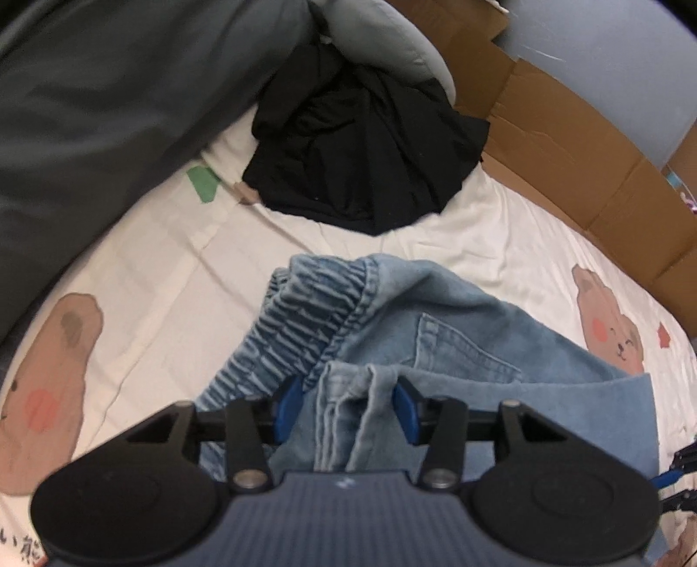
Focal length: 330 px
For pixel column 167, row 466 and pixel column 98, row 294, which is farther from the camera?
Answer:
pixel column 98, row 294
For pixel column 115, row 243 and pixel column 112, row 160, which is farther from the camera?
Answer:
pixel column 115, row 243
Check whether the distance from the camera to pixel column 137, row 152 exceeds 10 cm. Yes or no?
Answer:
Yes
